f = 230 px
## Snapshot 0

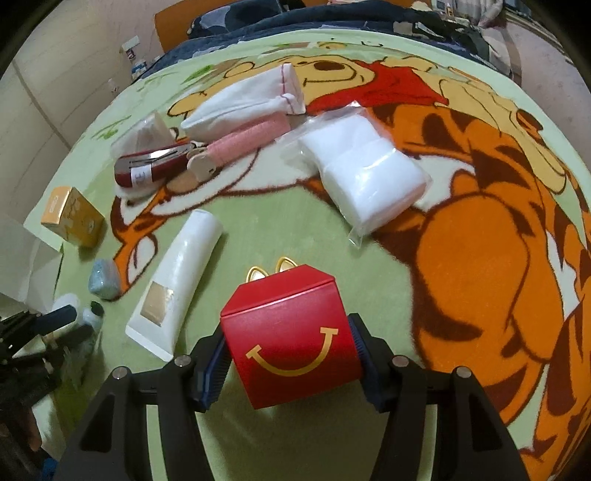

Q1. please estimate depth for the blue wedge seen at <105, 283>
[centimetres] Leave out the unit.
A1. 15.5

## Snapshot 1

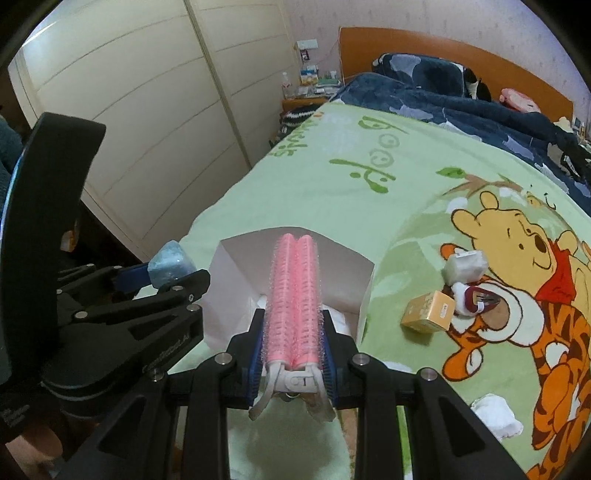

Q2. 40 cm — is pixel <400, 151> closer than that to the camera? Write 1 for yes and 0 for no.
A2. 0

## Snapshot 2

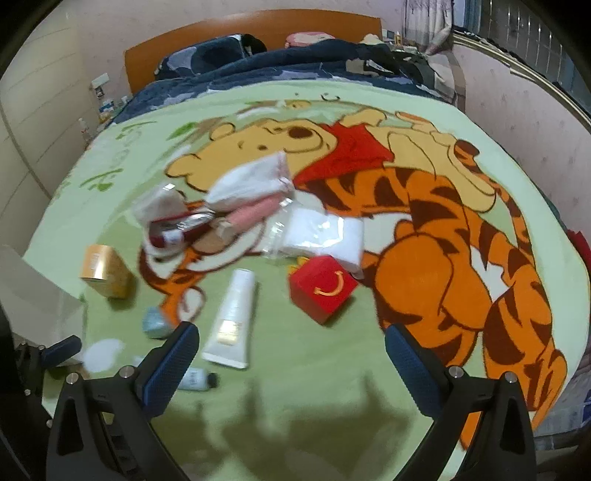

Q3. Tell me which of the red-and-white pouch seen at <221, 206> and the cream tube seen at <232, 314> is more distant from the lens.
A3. red-and-white pouch

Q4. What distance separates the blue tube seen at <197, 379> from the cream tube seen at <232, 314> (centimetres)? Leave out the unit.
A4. 8.0

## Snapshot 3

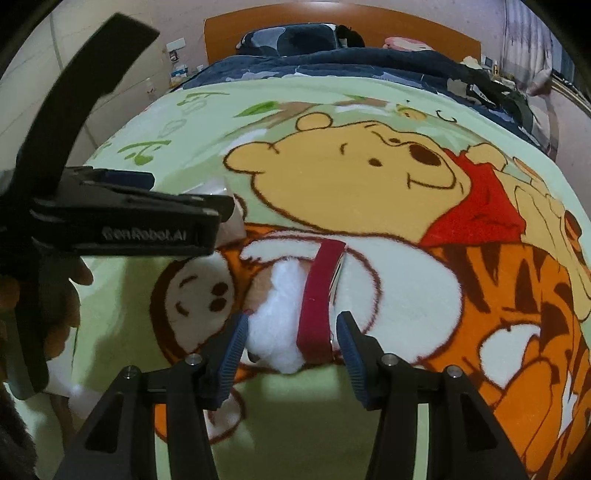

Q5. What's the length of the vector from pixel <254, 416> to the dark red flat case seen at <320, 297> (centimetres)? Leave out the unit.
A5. 10.0

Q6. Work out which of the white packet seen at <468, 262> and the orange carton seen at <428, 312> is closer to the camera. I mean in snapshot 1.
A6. orange carton

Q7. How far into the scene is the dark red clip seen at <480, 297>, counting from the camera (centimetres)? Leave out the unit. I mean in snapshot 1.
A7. 28.6

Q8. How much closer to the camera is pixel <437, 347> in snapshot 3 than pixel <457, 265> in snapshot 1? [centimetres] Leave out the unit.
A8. 17.2

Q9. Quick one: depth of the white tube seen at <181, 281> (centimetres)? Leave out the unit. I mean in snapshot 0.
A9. 13.4

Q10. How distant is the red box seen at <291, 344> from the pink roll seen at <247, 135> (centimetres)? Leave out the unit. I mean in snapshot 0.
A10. 18.8

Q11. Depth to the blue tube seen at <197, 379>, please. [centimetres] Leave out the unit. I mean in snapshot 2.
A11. 19.4

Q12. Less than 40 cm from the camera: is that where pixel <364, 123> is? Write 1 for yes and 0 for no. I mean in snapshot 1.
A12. 0

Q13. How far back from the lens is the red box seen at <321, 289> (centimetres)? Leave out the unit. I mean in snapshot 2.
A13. 21.8

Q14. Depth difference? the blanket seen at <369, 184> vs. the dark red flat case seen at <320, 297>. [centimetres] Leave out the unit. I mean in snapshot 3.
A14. 9.1

